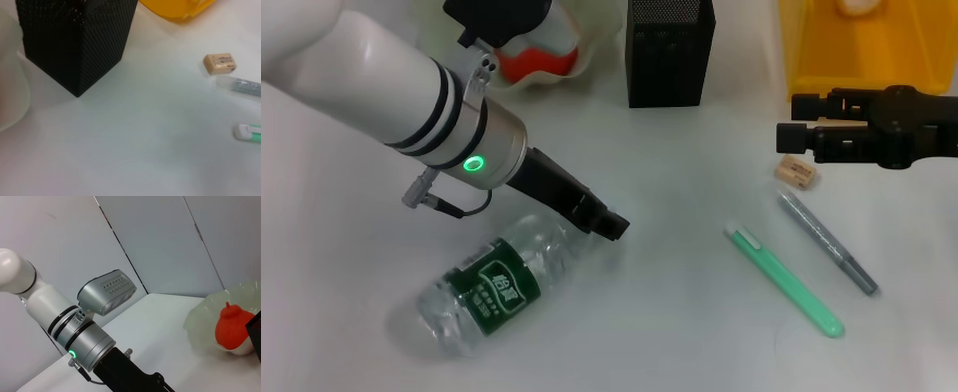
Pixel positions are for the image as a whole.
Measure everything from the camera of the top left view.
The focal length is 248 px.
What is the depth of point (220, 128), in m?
0.259
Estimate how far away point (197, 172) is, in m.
0.229
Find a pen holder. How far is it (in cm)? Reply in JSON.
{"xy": [77, 40], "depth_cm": 18.1}
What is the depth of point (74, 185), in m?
0.202
